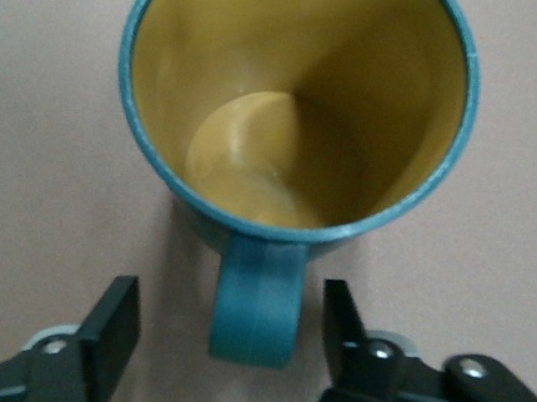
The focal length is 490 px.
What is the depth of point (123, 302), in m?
0.145
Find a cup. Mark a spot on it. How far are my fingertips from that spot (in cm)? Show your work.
Where the fingertips would meet: pixel (230, 318), depth ≈ 16.4 cm
Cup: pixel (300, 73), depth ≈ 19.3 cm
Forward = object depth - fingertip depth = 19.3 - 16.4 = 2.9 cm
Right of the fingertips ≈ 2.6 cm
Down from the fingertips ≈ -8.7 cm
Straight-line distance = sqrt(forward^2 + right^2 + down^2) = sqrt(2.9^2 + 2.6^2 + (-8.7)^2) = 9.5 cm
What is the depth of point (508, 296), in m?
0.185
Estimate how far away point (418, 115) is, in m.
0.140
